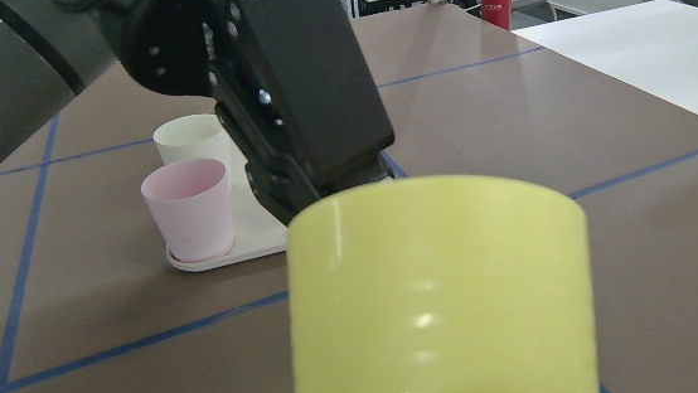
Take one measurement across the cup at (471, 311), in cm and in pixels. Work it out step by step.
Real size ≈ 6.9 cm
Opposite edges: (290, 311), (594, 311)
Size in the image = 594 - 290 = 304 px
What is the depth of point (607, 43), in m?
1.345
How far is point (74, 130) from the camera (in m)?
0.863
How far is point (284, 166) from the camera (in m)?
0.201
